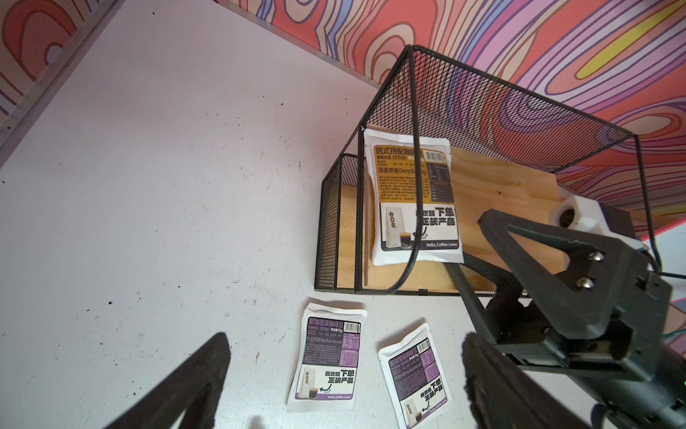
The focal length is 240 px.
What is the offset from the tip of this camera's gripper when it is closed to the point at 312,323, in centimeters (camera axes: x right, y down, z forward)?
(-4.2, 9.2, 23.3)

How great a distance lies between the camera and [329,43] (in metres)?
0.456

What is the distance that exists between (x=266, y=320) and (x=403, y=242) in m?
0.221

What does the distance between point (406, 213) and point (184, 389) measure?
18.5 centimetres

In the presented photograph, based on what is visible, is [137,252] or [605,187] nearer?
[137,252]

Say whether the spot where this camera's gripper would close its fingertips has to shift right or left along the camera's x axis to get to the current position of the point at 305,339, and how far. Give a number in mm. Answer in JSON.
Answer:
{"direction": "left", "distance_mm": 51}

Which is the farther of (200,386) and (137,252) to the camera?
(137,252)

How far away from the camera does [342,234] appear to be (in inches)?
11.01

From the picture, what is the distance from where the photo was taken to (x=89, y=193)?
28.9 centimetres

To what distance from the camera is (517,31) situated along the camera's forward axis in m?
0.380

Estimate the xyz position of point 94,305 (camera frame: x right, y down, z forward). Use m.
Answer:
(-0.278, 0.099, 0.268)

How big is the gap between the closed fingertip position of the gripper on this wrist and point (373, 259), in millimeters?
115

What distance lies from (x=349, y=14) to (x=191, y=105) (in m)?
0.292

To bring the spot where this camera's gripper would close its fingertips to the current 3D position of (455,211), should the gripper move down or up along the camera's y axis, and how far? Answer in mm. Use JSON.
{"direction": "up", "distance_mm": 50}

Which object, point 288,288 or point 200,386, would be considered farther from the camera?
point 288,288

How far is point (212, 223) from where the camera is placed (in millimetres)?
326

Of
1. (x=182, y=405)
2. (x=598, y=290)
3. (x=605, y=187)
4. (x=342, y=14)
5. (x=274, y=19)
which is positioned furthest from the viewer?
(x=605, y=187)

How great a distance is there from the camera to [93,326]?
10.36 inches

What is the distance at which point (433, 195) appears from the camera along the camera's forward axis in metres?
0.230

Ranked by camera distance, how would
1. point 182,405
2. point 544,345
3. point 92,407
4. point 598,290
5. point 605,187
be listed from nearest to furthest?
1. point 182,405
2. point 598,290
3. point 544,345
4. point 92,407
5. point 605,187

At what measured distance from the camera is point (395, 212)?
213 mm

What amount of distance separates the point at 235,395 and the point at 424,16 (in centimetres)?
57.7

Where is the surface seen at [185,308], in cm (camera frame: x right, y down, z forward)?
(-19.4, 11.2, 29.4)

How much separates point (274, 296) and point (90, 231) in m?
0.225

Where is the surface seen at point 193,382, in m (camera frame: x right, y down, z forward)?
(-0.046, 0.049, 0.073)

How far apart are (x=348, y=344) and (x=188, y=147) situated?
0.342m

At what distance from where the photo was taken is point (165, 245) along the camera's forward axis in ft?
0.993
